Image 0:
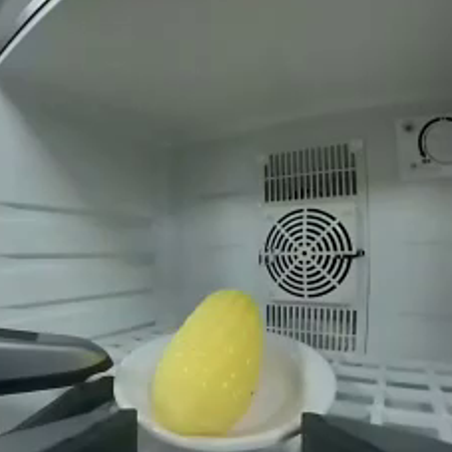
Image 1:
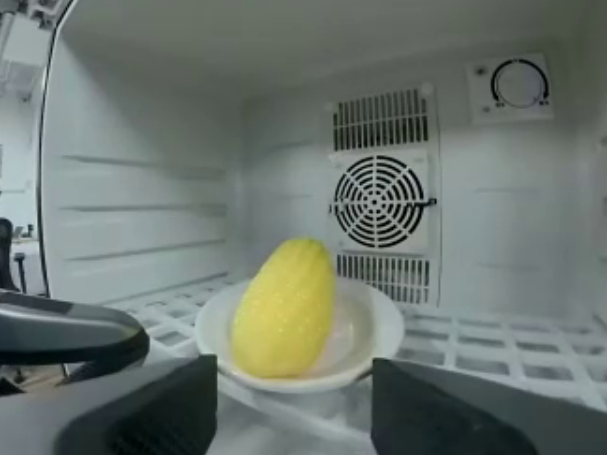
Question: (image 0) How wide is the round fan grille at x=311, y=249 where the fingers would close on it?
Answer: 8.2 centimeters

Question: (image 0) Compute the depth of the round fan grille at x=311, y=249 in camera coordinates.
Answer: 26.5 centimeters

